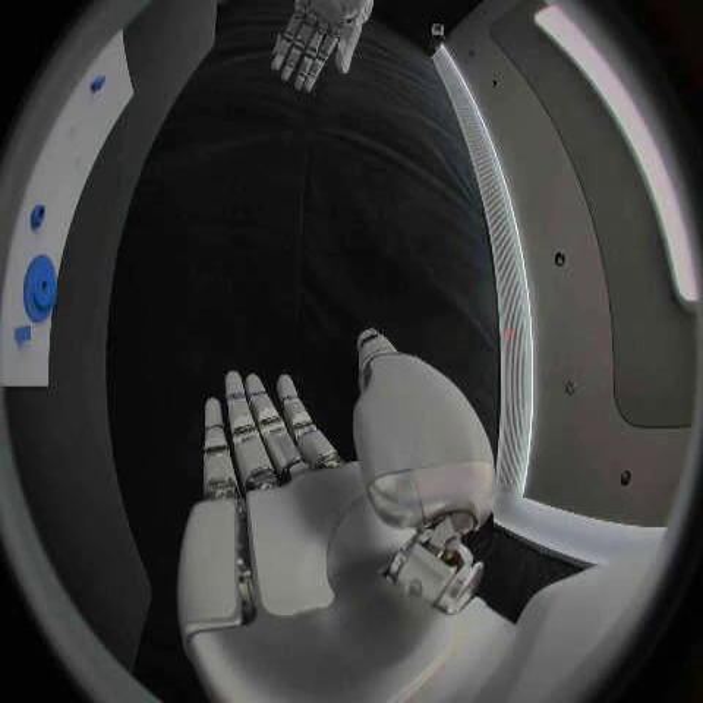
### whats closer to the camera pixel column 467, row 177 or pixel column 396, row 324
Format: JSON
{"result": "pixel column 396, row 324"}

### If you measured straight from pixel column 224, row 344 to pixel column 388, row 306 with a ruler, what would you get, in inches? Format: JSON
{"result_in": 21.3}

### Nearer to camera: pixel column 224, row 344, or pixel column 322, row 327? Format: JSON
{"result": "pixel column 224, row 344"}

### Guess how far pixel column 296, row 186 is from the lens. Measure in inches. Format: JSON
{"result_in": 24.1}

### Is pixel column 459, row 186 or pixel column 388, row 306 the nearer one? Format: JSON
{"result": "pixel column 388, row 306"}

